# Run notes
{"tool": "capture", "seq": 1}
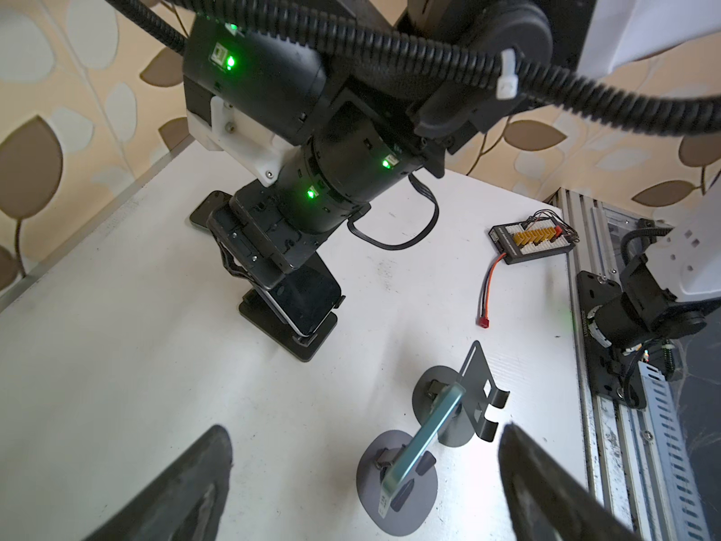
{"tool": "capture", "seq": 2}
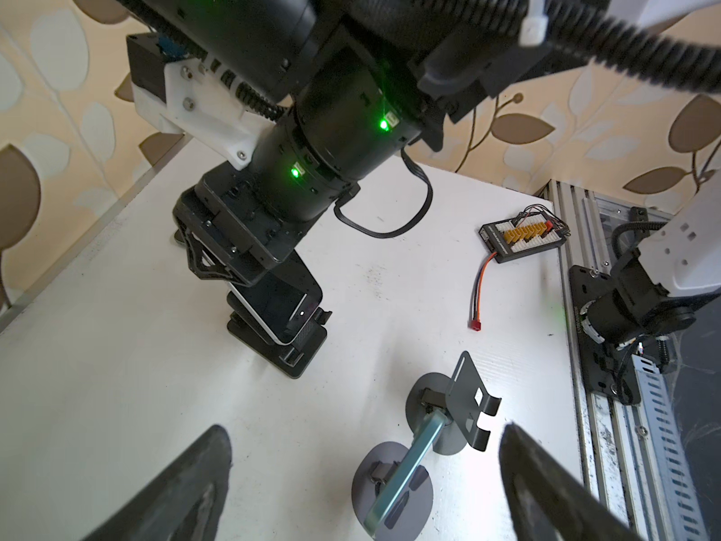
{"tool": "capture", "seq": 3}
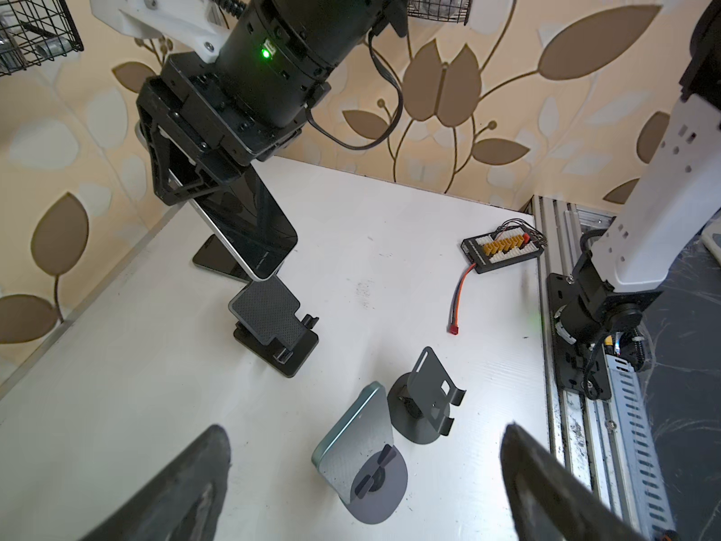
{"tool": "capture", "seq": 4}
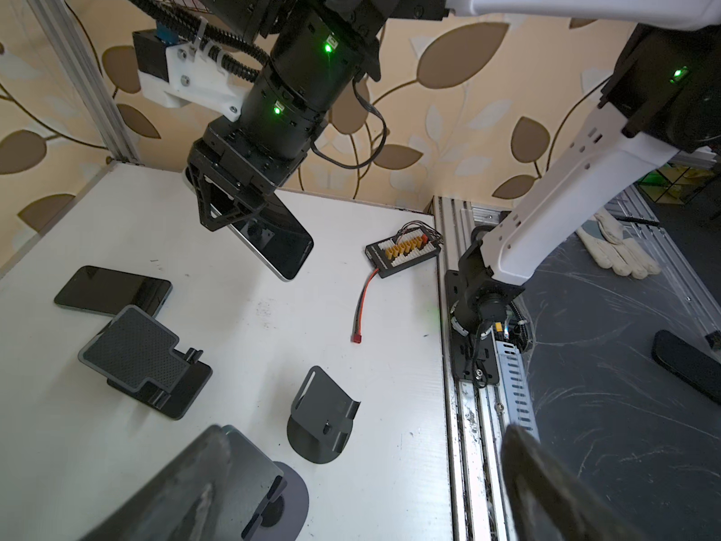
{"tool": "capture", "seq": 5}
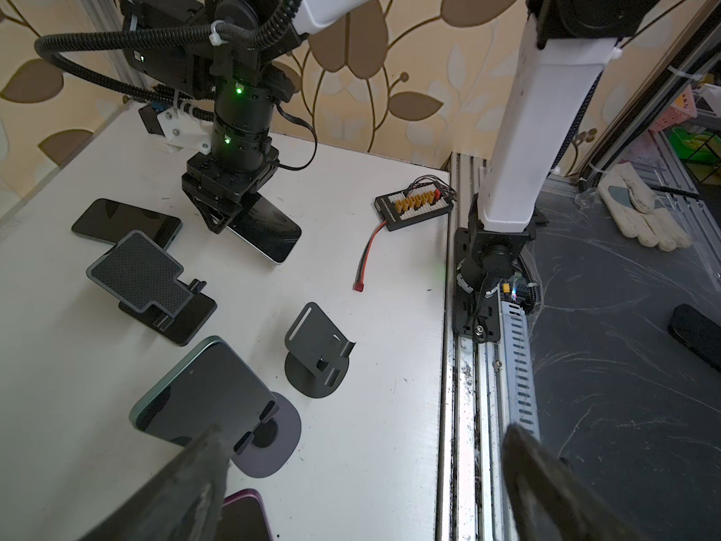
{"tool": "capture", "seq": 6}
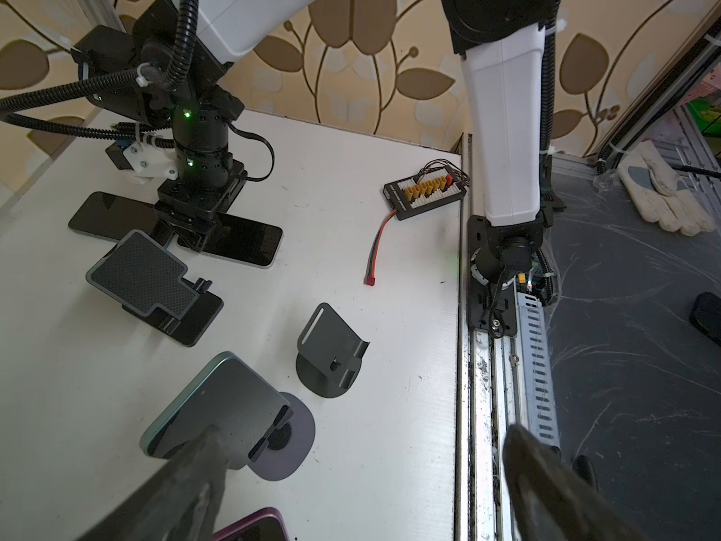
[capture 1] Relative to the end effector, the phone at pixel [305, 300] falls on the left.
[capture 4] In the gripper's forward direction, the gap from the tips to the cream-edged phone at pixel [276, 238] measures 24 centimeters.
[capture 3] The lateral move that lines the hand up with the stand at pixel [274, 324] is 12 centimeters left.
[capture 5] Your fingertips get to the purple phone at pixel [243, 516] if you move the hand 9 centimeters left, 16 centimeters down and 6 centimeters forward.
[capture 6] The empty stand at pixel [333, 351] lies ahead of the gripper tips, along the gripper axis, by 20 centimeters.
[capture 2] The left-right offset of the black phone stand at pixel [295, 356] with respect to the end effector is 8 centimeters left.
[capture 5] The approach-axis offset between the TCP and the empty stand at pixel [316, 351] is 20 centimeters.
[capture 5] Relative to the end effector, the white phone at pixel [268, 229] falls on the left.
